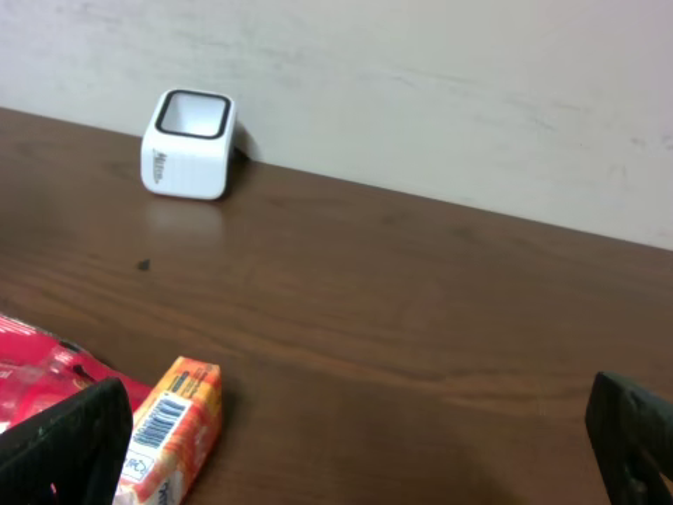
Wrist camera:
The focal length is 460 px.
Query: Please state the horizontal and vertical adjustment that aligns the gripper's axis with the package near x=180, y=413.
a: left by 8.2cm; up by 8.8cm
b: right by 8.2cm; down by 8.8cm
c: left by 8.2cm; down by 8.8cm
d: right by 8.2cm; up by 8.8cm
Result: c: left by 8.2cm; down by 8.8cm
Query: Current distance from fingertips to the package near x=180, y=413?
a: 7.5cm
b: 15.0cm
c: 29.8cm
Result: b: 15.0cm
